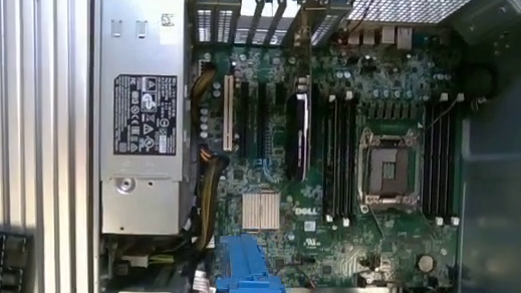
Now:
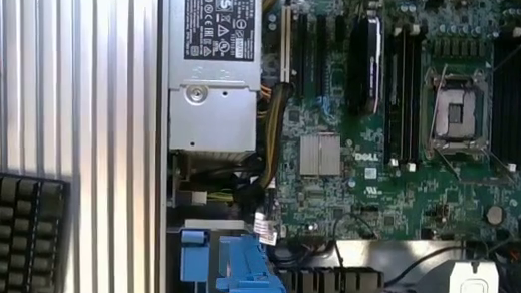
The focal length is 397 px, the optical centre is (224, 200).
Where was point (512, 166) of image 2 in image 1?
[439, 220]
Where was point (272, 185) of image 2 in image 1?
[211, 245]
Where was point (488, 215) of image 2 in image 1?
[419, 263]
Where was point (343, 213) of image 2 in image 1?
[284, 263]
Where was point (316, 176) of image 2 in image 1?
[258, 230]
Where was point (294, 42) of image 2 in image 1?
[238, 107]
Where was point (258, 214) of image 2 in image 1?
[198, 272]
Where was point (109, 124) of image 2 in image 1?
[69, 181]
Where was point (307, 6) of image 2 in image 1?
[250, 73]
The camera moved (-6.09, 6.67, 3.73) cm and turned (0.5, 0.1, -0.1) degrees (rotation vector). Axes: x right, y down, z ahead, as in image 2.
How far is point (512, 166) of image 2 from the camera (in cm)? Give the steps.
Match in image 1: (439, 220)
Lens distortion: small
With the camera's turn undone = (439, 220) rotated by (-0.5, -0.1, 0.1) degrees = (438, 224)
Shift in x = 438 - 512 = -74 px
Pixels from centre = 438 - 224 = 214 px
Depth = (focal length * move right - pixels from centre * move ahead) / shift = (397 * (-6.09) - 214 * 3.73) / (-74) = (-2417.73 - 798.22) / (-74) = -3215.95 / (-74) = 43.5 cm
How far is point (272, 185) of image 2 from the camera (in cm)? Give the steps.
Match in image 1: (211, 245)
Lens distortion: small
With the camera's turn undone = (211, 245) rotated by (-0.5, -0.1, 0.1) degrees = (210, 248)
Shift in y = 248 - 185 = 63 px
Pixels from centre = 248 - 200 = 48 px
Depth = (focal length * move down - pixels from centre * move ahead) / shift = (397 * 6.67 - 48 * 3.73) / 63 = (2647.99 - 179.04) / 63 = 2468.95 / 63 = 39.2 cm
